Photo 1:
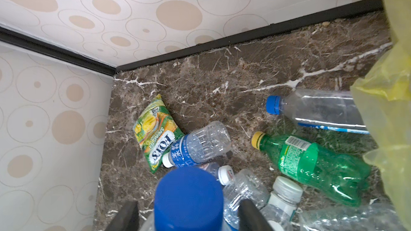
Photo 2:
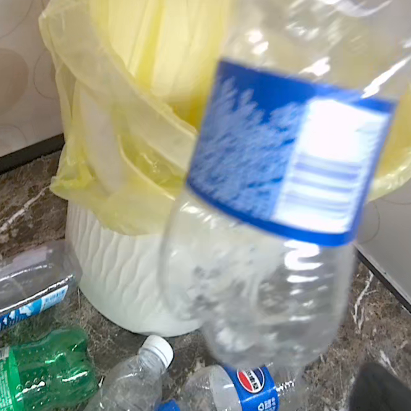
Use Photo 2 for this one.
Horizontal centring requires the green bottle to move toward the right.
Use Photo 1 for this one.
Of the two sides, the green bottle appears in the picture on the right.
